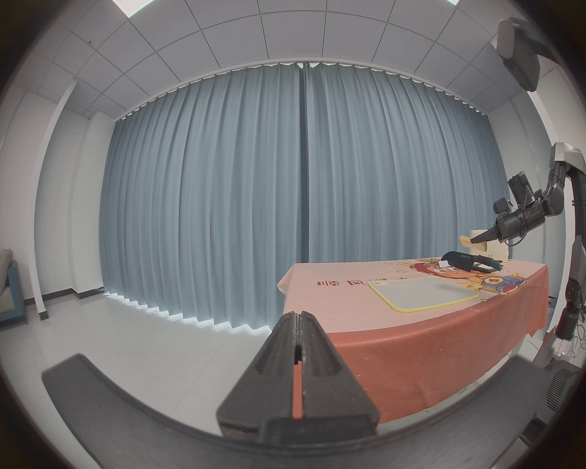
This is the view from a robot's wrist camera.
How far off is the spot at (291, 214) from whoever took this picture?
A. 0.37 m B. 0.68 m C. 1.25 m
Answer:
C.
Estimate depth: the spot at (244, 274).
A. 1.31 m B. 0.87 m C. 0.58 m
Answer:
A.
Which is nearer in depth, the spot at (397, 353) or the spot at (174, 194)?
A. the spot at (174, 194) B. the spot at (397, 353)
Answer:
B.
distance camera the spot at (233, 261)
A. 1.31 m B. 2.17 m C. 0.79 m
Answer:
A.
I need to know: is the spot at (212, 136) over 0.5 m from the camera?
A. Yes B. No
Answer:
A.
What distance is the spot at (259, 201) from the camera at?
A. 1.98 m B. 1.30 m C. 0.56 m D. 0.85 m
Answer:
B.
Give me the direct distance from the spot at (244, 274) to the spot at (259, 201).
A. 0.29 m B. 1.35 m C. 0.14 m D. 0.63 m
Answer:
D.
